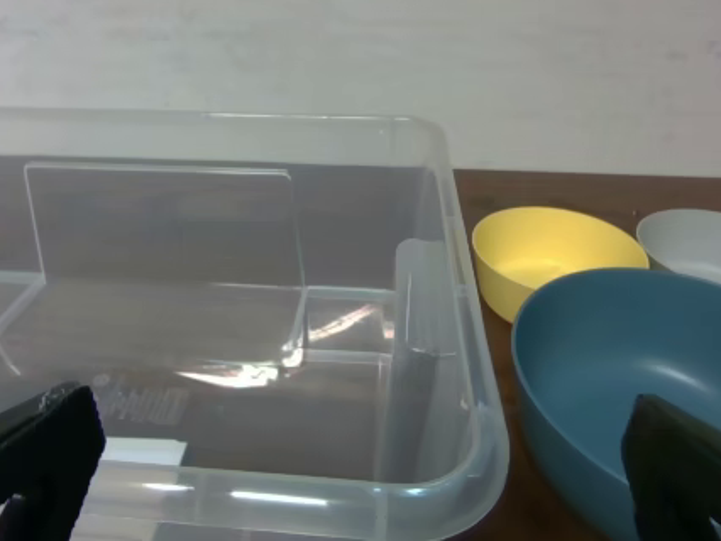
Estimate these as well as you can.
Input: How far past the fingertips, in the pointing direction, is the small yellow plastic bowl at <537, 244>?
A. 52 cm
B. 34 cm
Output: B
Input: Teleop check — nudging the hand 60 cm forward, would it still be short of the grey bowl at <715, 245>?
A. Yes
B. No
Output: B
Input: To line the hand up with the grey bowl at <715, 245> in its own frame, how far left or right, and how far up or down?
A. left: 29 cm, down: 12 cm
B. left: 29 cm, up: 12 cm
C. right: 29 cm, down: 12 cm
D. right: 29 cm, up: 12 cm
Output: C
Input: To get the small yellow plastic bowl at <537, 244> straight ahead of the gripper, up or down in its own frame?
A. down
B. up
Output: A
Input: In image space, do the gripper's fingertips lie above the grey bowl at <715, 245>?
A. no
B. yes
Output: A
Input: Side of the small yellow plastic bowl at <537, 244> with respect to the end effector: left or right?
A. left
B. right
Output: B
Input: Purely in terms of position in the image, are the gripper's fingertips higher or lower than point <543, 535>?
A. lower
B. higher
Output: B
